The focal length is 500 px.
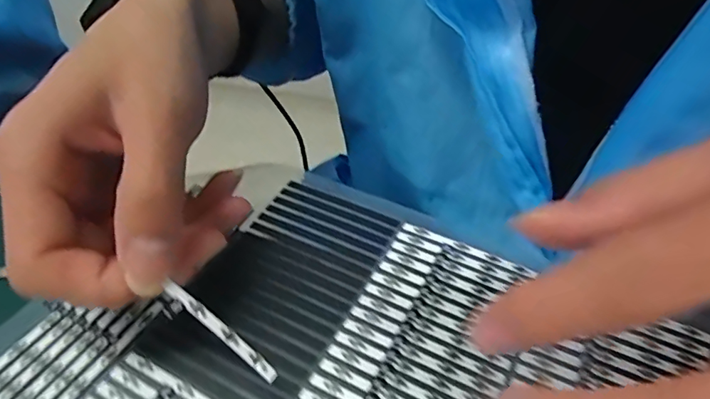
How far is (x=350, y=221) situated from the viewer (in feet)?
0.796

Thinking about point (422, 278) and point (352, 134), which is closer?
point (422, 278)

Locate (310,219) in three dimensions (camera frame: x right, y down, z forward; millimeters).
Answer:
(-22, 9, 242)

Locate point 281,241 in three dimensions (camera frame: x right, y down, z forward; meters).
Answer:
(-0.034, 0.019, 0.228)

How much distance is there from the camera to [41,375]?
6.84 inches

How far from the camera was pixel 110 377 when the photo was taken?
0.174m

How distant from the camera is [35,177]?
15.7cm

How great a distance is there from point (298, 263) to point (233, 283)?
2.9 cm

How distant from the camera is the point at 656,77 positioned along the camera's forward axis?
19.0cm

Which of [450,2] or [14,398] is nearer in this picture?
[14,398]

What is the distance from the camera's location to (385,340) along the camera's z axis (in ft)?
0.629

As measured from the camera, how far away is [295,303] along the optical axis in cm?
20.8

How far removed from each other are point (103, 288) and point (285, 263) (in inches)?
3.17

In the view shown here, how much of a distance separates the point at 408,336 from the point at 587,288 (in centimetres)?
8.5

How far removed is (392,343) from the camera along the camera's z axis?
0.626 feet

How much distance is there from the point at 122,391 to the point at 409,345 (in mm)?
104

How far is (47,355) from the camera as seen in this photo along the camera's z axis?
0.589ft

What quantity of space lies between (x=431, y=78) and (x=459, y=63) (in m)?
0.015

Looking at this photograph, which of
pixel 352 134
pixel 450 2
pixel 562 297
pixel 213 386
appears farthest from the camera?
pixel 352 134

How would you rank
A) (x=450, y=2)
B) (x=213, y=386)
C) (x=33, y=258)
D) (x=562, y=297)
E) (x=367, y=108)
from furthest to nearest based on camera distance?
1. (x=367, y=108)
2. (x=450, y=2)
3. (x=213, y=386)
4. (x=33, y=258)
5. (x=562, y=297)

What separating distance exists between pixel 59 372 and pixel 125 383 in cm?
2.6

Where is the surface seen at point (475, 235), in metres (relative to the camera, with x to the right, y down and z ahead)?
(0.061, 0.018, 0.259)
